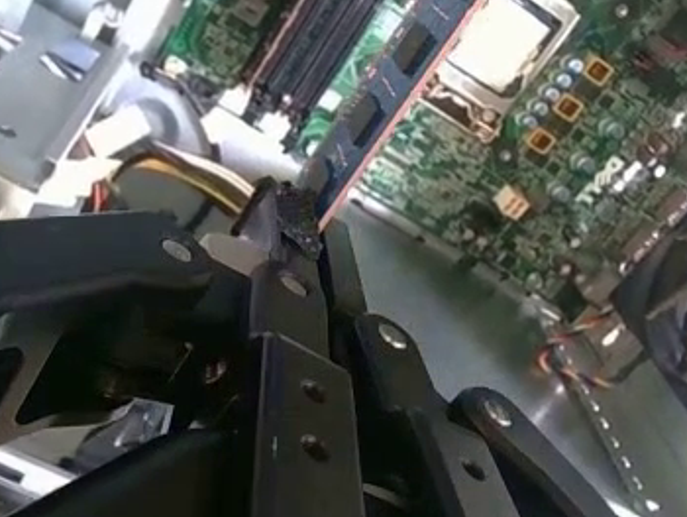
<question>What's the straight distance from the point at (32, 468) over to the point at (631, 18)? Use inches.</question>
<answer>11.7</answer>
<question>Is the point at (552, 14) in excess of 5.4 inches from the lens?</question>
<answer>yes</answer>
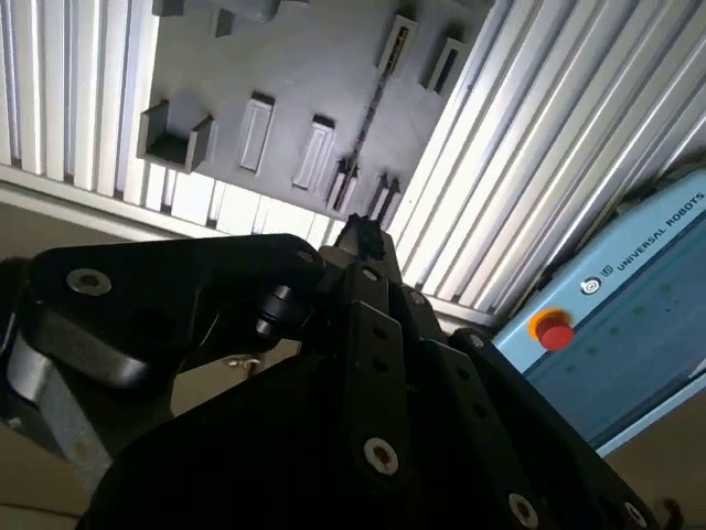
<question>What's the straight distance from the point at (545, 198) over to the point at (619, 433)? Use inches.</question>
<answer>11.5</answer>
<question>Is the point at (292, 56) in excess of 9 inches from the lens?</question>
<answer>yes</answer>
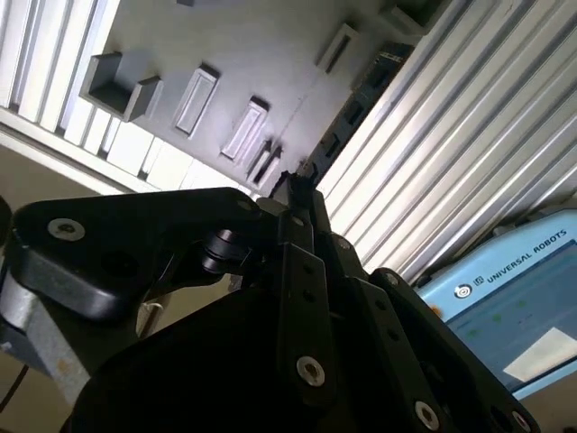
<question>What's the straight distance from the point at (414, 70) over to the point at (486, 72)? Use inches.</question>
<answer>2.3</answer>
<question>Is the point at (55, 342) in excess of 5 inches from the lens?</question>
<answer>no</answer>
